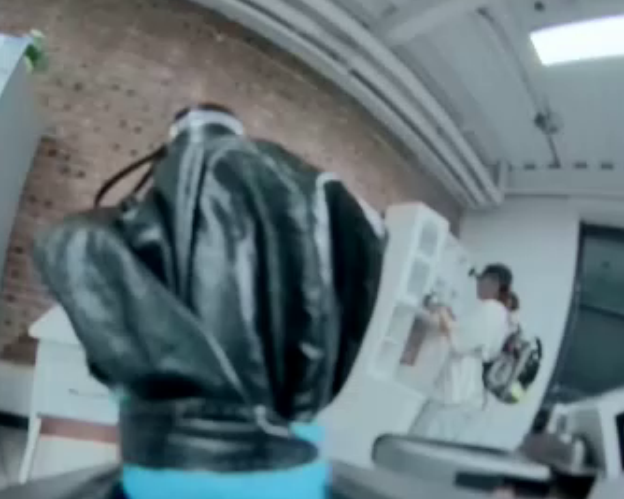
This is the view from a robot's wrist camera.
(1) Depth-wise, which is further back, the surface at (25, 260) or the surface at (236, 64)?
Solution: the surface at (236, 64)
(2) Depth reading at the surface at (268, 131)?
Solution: 1.60 metres
(3) What is the depth value of the surface at (456, 221)?
Solution: 2.98 metres
(4) Does the camera see the surface at (32, 208) from a shorter distance than the surface at (428, 144)? Return a boolean.
Solution: true
(5) I'm wondering how far the surface at (428, 144) is from the surface at (32, 208).
Solution: 2.59 metres
(6) What's the distance from my viewpoint to the surface at (376, 449)?
Solution: 0.16 metres
(7) Using depth, how far is the surface at (456, 221) from the surface at (25, 260)?
Solution: 3.44 metres
